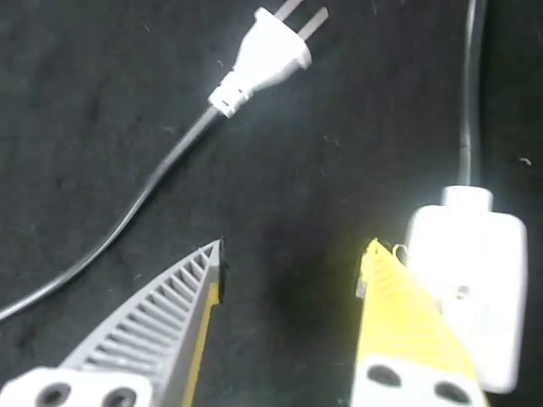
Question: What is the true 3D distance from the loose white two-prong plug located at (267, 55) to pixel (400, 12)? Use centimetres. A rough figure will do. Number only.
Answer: 5

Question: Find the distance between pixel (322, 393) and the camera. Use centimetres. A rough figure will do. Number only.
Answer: 13

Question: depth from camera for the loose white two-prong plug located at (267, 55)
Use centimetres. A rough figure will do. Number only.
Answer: 14

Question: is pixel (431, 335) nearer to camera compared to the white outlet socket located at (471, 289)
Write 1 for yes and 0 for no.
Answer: 1

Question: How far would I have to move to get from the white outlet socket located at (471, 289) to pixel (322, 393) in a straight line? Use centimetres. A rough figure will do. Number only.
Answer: 6

